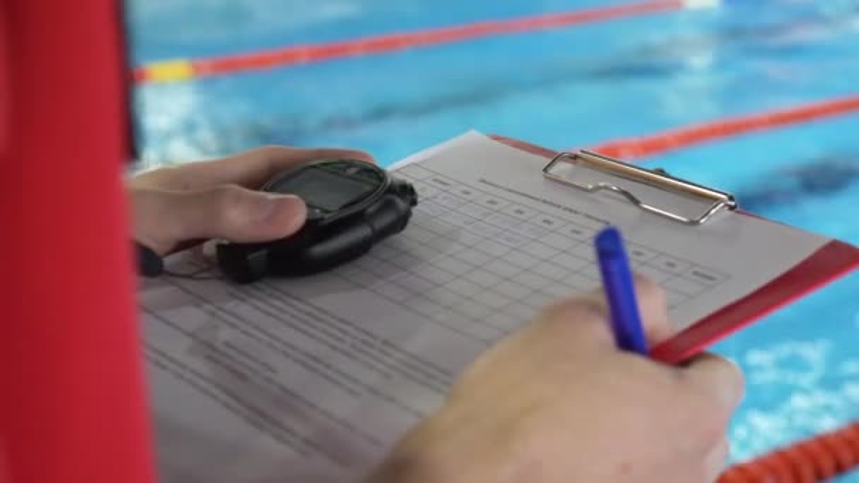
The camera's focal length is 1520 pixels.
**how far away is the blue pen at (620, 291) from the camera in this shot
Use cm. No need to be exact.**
71 cm

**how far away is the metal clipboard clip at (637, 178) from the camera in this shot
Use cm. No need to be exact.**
98 cm

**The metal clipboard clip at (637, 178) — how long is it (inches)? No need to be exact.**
5 in

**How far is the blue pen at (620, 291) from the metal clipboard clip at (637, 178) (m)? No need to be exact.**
0.28 m

